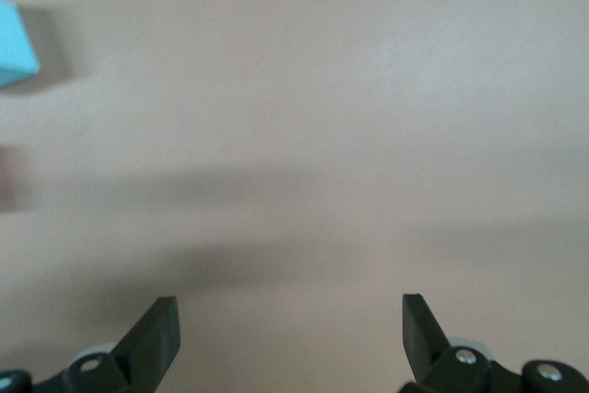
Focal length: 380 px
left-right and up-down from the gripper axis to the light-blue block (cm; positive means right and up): [-23.2, 12.4]
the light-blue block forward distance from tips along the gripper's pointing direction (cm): 16.2
